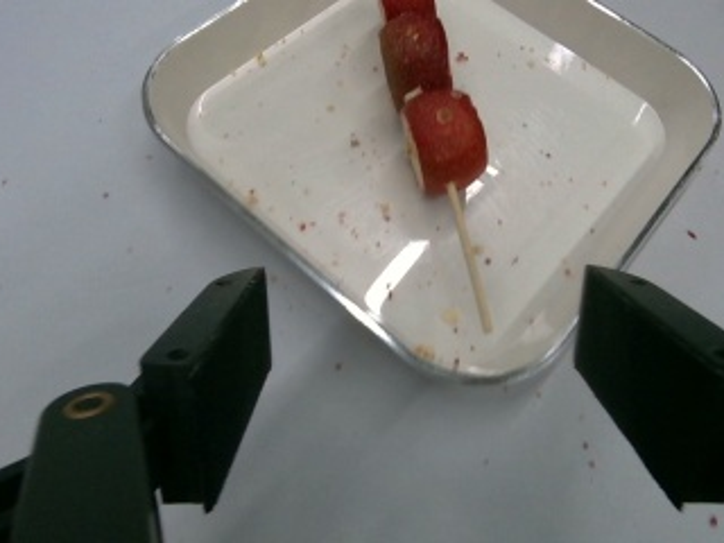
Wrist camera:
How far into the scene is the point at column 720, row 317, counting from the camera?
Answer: Measured from the camera, the point at column 720, row 317 is 0.151 m away.
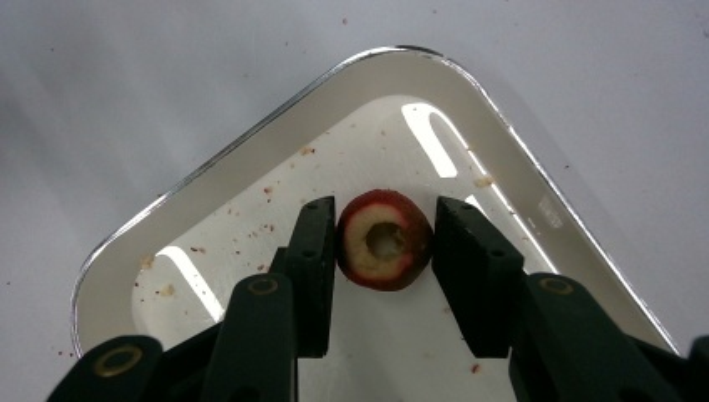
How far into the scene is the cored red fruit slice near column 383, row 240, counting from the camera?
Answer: Measured from the camera, the cored red fruit slice near column 383, row 240 is 0.085 m away.
